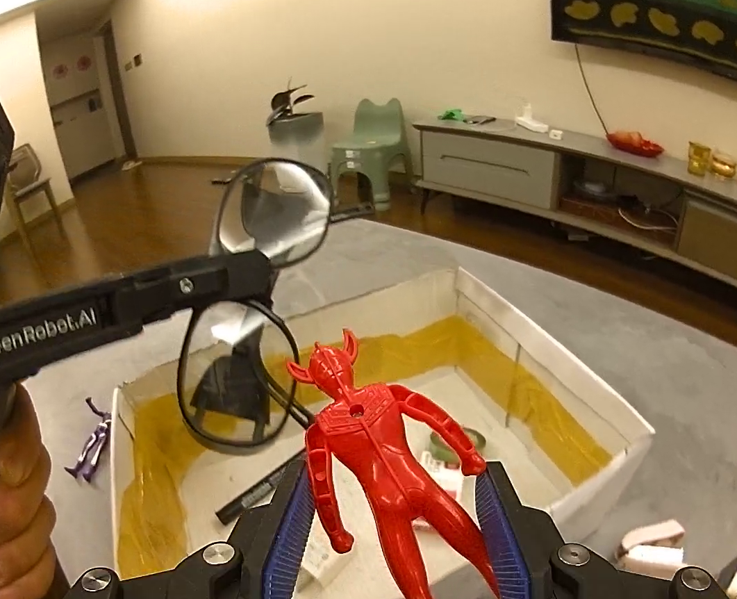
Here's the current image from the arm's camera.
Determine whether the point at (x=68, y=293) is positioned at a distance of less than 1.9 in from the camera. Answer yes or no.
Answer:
No.
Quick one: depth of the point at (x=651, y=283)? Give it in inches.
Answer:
The camera is 53.3 in from the point at (x=651, y=283).
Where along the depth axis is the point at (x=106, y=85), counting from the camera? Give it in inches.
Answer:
Somewhere near 169.4 in.
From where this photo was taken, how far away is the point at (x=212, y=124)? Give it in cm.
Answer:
About 336.2 cm from the camera.
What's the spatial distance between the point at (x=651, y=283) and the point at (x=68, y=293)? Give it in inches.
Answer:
That's roughly 66.7 in.
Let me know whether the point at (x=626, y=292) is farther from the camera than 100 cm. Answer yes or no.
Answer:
Yes.
